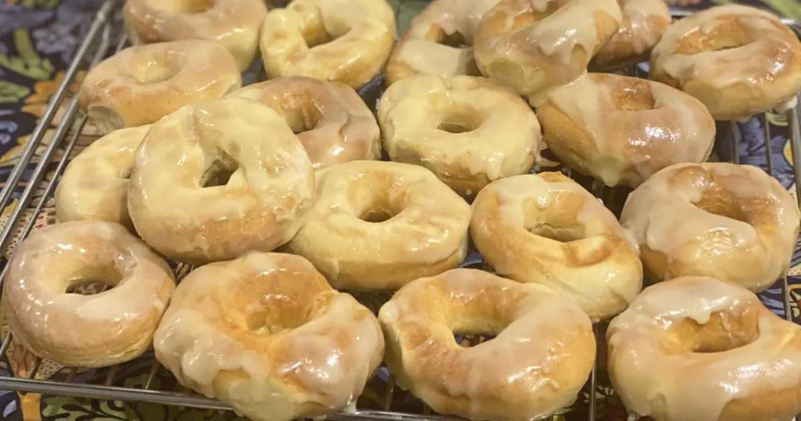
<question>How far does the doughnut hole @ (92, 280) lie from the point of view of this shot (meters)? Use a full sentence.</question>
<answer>The doughnut hole @ (92, 280) appears at a camera distance of 0.578 m.</answer>
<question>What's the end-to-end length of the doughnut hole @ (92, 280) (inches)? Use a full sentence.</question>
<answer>Physically, the doughnut hole @ (92, 280) is about 1.1 in in length.</answer>
